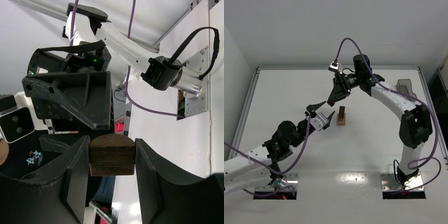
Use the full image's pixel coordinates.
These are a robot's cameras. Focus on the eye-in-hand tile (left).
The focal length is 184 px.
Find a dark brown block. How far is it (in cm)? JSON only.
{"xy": [112, 158], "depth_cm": 13.6}
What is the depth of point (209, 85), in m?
0.497
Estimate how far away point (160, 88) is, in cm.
49.2
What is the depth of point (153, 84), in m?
0.488
